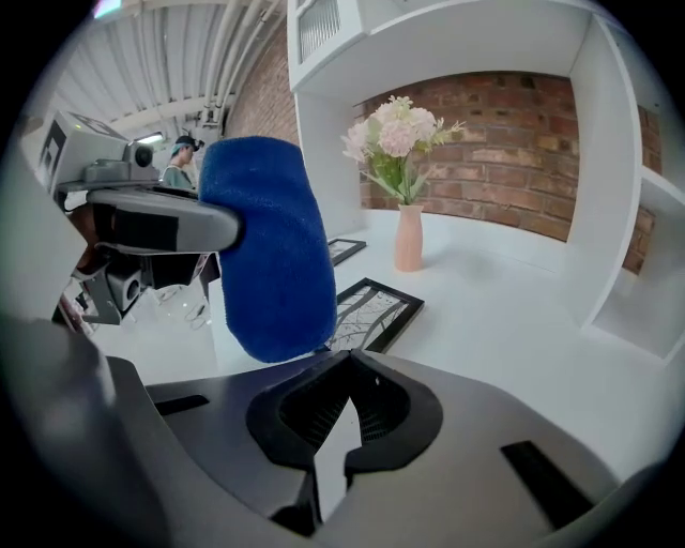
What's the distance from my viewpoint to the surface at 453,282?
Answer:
Approx. 27.1 centimeters.
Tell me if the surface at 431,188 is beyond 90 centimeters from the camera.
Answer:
No.
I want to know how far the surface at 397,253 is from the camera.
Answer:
Approx. 31.7 centimeters.
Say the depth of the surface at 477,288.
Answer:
Approx. 24.4 centimeters.
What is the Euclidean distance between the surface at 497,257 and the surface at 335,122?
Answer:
Approx. 65.5 centimeters.
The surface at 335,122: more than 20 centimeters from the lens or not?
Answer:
Yes.
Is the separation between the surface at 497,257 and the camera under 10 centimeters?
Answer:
No.
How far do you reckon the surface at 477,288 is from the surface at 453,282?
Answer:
Approx. 4.6 centimeters.
